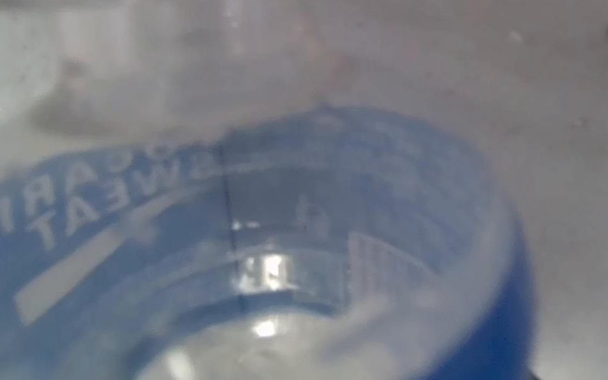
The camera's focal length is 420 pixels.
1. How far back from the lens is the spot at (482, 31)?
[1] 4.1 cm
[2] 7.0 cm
[2] 7.0 cm
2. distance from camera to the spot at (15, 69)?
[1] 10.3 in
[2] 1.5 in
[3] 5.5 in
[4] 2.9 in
[4] 2.9 in
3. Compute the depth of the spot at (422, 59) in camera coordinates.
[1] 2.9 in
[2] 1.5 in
[1] 2.9 in
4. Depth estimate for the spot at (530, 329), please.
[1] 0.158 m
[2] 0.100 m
[2] 0.100 m
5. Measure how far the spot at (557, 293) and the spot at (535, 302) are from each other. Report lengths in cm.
0.5 cm
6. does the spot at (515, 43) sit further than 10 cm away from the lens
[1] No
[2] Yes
[1] No
